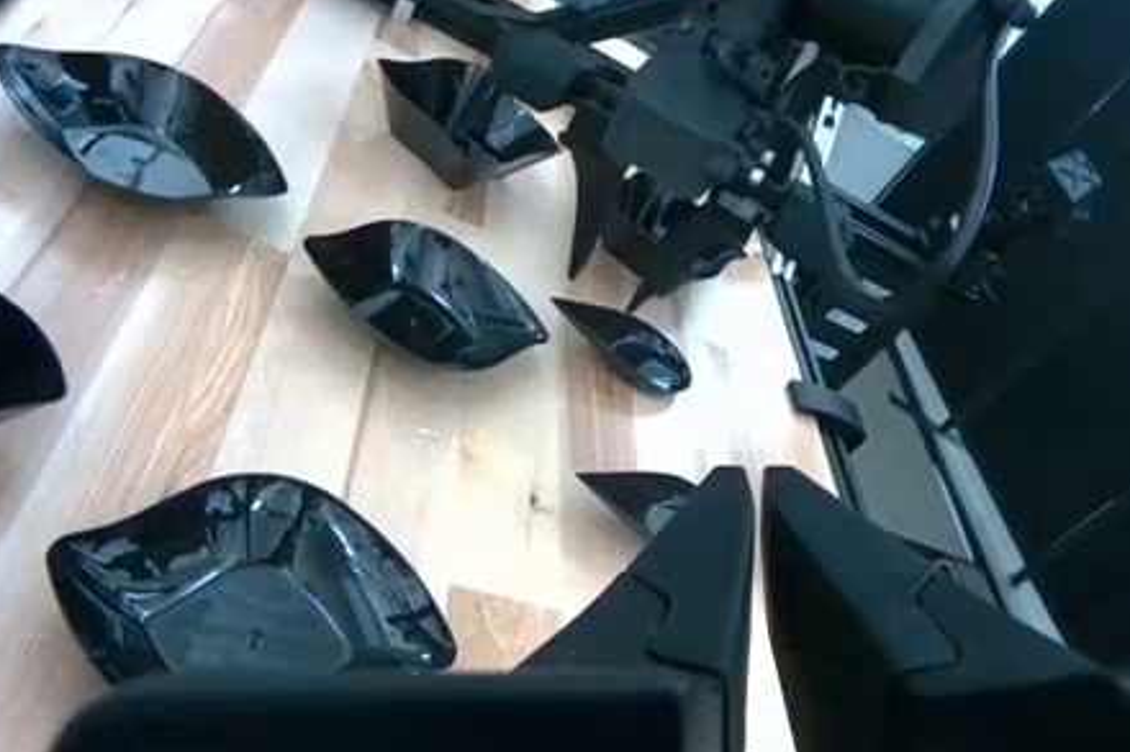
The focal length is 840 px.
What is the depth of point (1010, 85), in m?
2.787
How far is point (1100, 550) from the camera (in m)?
2.071
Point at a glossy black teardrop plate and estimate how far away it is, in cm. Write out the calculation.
Pixel: (435, 301)
Endpoints: (350, 231), (505, 358)
Size in pixels = √((505 − 350)² + (358 − 231)²) = 200 px
True size ≈ 8.7 cm
Distance from the camera = focal length × true size / size in pixels = 840 × 8.7 / 200 = 36.5 cm
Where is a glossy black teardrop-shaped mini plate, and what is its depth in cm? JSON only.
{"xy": [247, 578], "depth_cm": 24.5}
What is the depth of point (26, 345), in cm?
24.1
